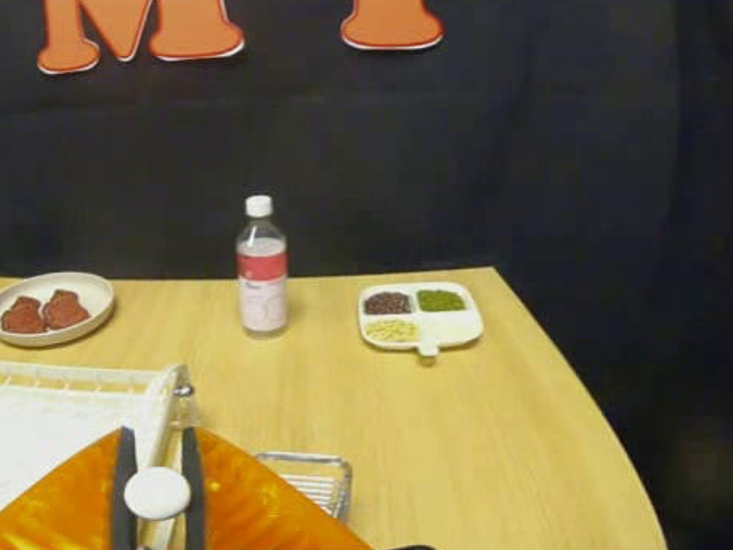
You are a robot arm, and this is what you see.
* **the spoon at [156, 499] distance from viewpoint:** 10 cm
* **closest between the spot at [29, 69] and the spot at [400, 467]:** The spot at [400, 467]
* **additional distance the spot at [512, 222] beyond the spot at [180, 44]:** 16 cm
* **proximity winner the spot at [544, 165] vs the spot at [138, 416]:** The spot at [138, 416]
* **measured depth of the spot at [302, 95]:** 71 cm
* **the spot at [544, 165] / the spoon at [156, 499] distance:** 80 cm
* **3D distance between the spot at [400, 467] and the spot at [138, 416]:** 26 cm
